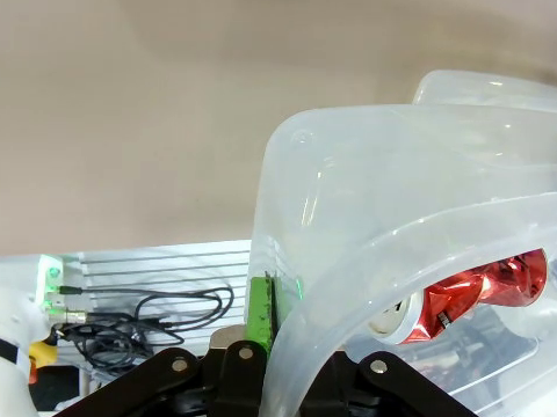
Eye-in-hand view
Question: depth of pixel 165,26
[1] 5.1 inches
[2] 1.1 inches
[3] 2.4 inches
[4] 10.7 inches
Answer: [4]

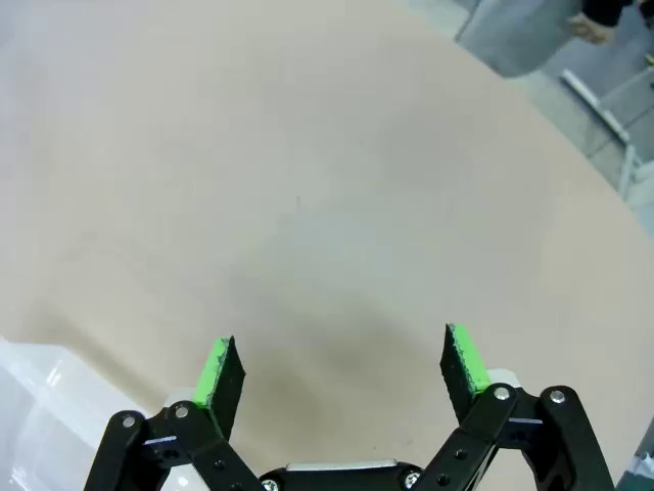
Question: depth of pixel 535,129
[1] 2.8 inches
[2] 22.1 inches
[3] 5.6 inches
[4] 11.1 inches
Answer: [4]

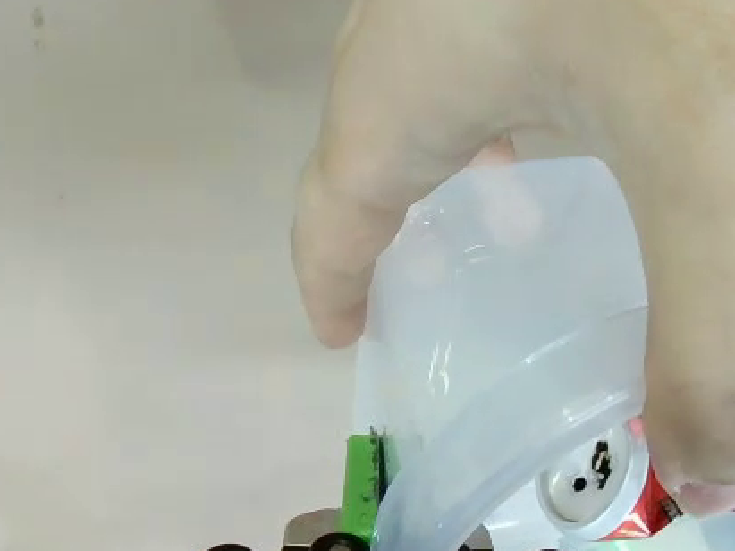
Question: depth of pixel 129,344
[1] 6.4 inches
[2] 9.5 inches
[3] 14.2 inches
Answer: [3]

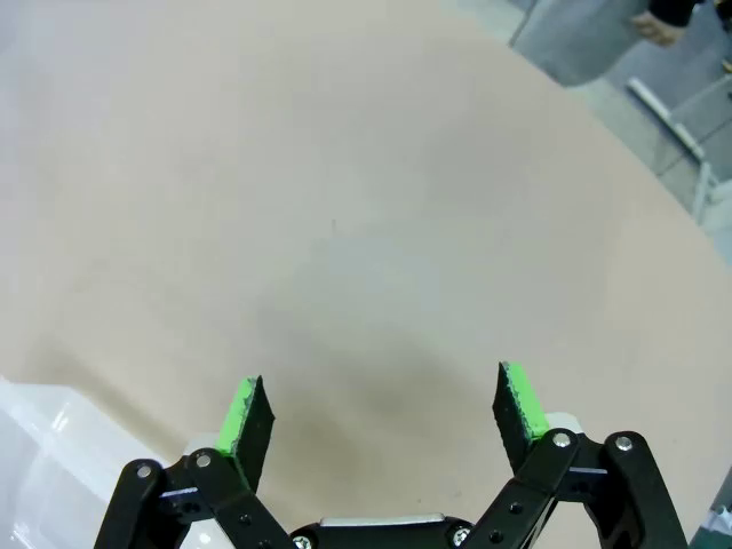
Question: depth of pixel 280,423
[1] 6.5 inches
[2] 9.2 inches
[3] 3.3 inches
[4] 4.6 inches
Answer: [2]

